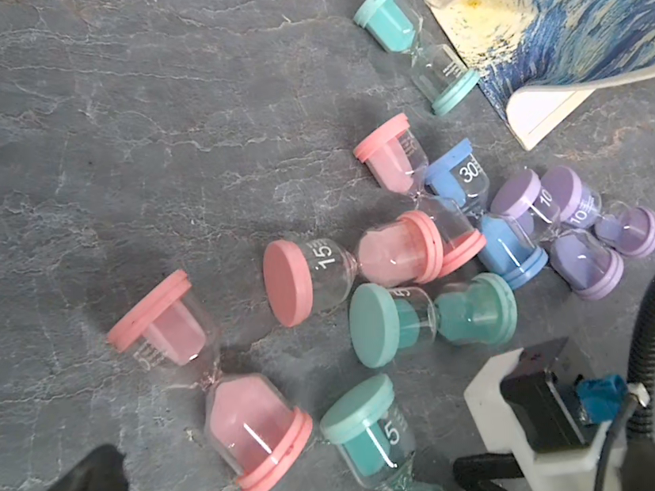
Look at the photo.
The blue hourglass near (479, 206) has a depth from the camera of 38.9 centimetres.
From the lens, the point at (144, 172) is about 30.7 centimetres away.
Between the purple hourglass near (557, 234) and the point at (43, 325), the greater distance from the camera belongs to the purple hourglass near (557, 234).
The distance between the camera and the point at (539, 324) comes out to 40.4 centimetres.
The depth of the point at (287, 318) is 29.8 centimetres.
